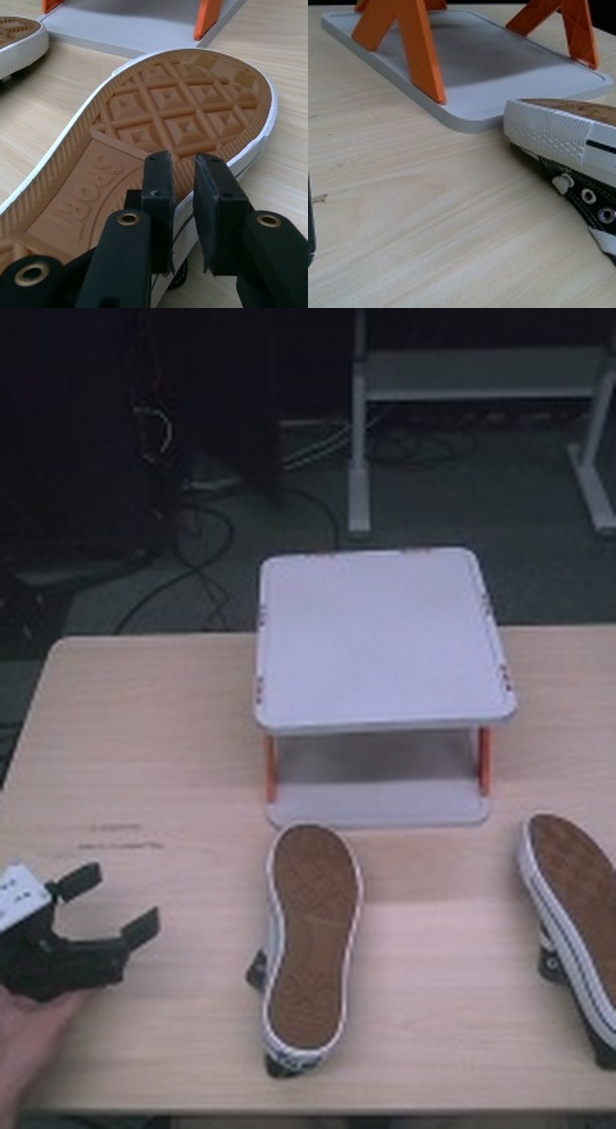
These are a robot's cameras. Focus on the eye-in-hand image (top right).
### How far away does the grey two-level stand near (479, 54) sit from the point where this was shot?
410 millimeters

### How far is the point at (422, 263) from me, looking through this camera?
176 millimeters

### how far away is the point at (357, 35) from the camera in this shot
350 millimeters

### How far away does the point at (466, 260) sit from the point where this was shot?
183 millimeters

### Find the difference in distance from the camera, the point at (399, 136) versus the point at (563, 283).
76 millimeters

